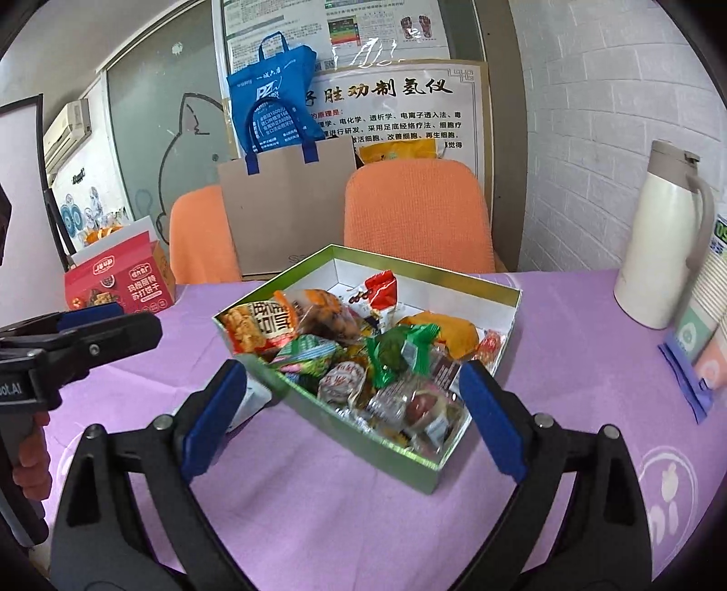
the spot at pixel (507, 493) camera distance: 146mm
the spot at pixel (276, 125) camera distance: 760mm
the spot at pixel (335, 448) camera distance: 214mm
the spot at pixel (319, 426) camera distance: 220mm
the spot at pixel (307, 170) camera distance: 722mm
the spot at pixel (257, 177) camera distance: 736mm
